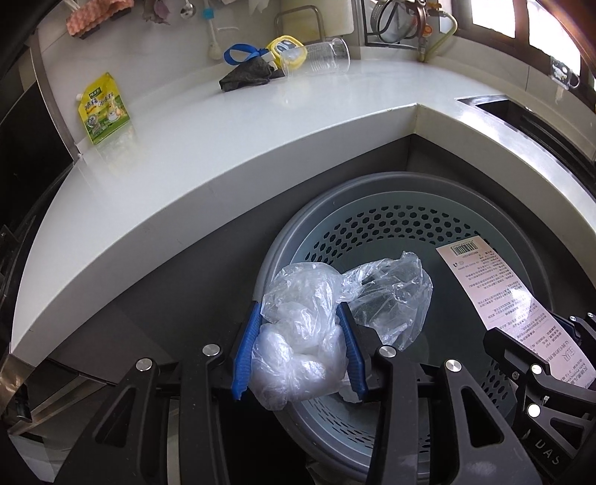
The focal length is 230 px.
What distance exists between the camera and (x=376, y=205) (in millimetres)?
222

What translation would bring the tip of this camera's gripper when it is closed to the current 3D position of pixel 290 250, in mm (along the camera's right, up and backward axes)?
(-6, 34, -47)

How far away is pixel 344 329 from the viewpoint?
0.099 metres

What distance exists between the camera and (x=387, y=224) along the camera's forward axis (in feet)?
0.808

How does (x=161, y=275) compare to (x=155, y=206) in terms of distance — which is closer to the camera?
(x=155, y=206)

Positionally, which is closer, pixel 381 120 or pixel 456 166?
pixel 381 120

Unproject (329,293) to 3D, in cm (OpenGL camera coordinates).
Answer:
(1.6, -2.2, -11.5)

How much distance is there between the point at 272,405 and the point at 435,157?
0.900 ft

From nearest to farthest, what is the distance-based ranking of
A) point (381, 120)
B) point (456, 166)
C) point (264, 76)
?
point (381, 120), point (456, 166), point (264, 76)

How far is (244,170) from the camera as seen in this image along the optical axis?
0.132m

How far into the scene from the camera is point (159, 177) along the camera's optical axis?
0.451 ft

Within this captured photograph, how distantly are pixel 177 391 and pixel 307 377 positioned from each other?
0.054 metres

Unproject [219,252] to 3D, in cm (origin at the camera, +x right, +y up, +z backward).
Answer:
(-6.0, -0.2, -16.9)

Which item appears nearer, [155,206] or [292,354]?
[292,354]

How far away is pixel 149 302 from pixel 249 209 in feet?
0.353

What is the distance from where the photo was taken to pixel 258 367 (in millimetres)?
87

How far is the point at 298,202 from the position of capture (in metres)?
0.191

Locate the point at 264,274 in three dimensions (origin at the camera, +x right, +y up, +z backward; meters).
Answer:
(-0.024, -0.017, -0.159)

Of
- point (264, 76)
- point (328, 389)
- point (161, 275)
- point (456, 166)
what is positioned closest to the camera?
point (328, 389)

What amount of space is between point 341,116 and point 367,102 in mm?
50

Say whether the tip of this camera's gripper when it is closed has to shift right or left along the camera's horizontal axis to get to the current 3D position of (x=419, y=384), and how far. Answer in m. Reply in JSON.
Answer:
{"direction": "right", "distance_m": 0.042}

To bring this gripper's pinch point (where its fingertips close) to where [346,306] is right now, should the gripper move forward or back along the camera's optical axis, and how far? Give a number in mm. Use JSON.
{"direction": "back", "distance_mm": 20}

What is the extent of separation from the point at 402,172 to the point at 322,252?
0.115 metres

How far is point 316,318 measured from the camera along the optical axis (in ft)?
0.344

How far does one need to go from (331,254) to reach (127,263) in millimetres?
194

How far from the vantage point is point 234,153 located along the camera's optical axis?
0.447ft

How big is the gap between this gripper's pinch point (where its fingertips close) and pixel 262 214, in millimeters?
80
